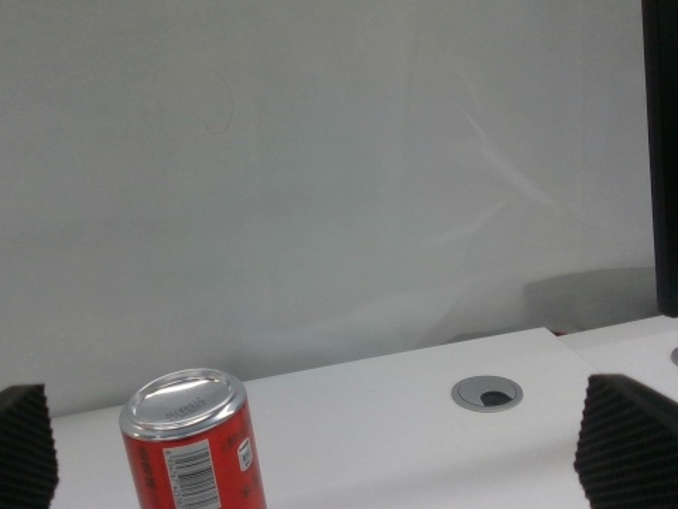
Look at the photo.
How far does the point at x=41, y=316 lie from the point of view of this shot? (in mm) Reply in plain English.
The point at x=41, y=316 has a depth from the camera of 559mm.
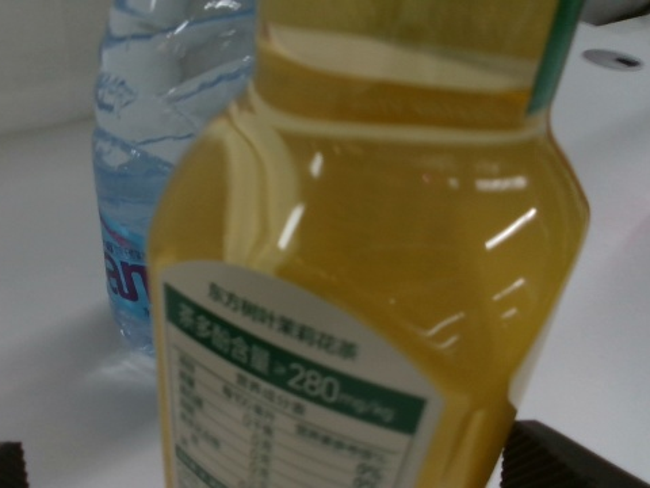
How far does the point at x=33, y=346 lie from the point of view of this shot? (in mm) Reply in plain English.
The point at x=33, y=346 has a depth from the camera of 213mm.
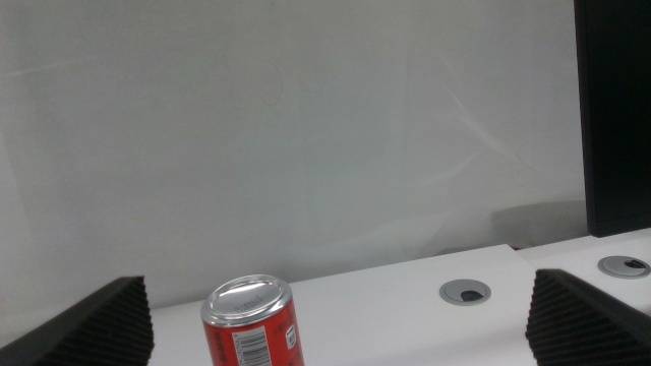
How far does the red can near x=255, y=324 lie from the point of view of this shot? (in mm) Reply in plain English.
The red can near x=255, y=324 has a depth from the camera of 264mm.
